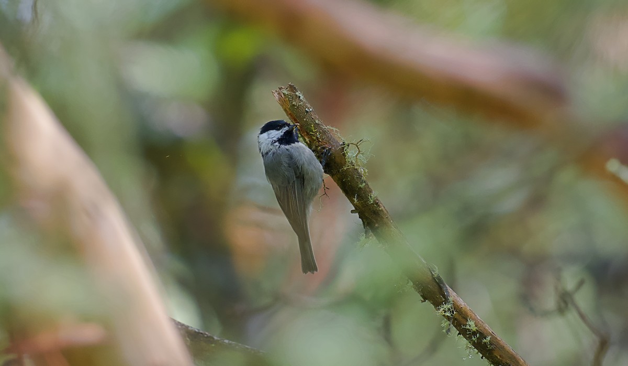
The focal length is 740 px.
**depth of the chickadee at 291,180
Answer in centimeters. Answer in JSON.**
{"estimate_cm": 58.2}

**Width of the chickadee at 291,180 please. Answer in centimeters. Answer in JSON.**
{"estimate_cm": 4.0}

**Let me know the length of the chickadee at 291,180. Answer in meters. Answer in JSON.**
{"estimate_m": 0.120}

